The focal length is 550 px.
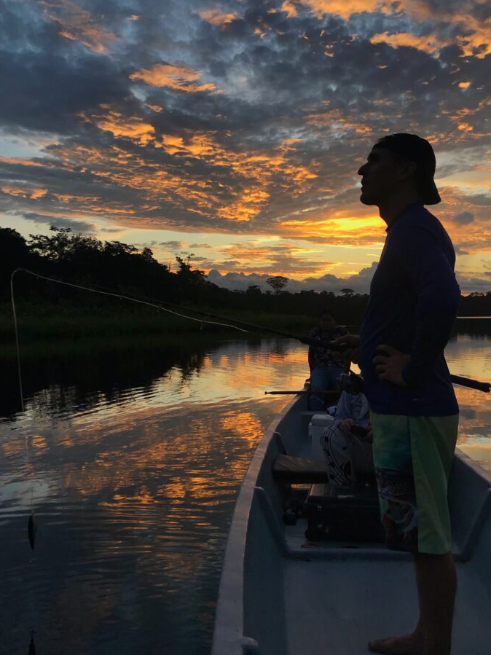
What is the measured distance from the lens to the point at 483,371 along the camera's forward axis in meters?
23.1

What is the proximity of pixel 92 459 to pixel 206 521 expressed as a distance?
11.0 ft

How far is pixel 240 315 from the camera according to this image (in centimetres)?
6405

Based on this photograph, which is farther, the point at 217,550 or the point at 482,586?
the point at 217,550

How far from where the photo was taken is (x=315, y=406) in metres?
9.75

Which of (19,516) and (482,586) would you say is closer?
(482,586)

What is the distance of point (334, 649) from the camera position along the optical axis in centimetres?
303

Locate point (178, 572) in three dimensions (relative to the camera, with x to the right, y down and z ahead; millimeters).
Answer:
(-613, 2224, 5032)

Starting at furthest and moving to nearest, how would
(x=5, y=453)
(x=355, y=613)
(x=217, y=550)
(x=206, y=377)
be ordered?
1. (x=206, y=377)
2. (x=5, y=453)
3. (x=217, y=550)
4. (x=355, y=613)

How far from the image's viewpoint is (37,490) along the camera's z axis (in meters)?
7.33

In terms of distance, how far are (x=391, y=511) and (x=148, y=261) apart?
79.1 m

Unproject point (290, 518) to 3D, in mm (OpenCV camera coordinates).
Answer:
(396, 1691, 4914)

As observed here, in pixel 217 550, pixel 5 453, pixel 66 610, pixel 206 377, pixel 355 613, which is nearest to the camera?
pixel 355 613

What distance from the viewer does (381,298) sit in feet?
7.93

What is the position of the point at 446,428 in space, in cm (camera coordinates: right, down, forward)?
(84, 43, 234)

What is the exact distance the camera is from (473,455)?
9.67 meters

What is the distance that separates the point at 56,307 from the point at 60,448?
1561 inches

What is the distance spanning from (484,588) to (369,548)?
0.90 m

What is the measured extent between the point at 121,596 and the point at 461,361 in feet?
83.9

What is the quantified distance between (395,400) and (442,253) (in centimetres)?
64

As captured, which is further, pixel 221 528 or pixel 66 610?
pixel 221 528

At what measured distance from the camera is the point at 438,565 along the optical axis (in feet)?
7.50

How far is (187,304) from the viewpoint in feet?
245
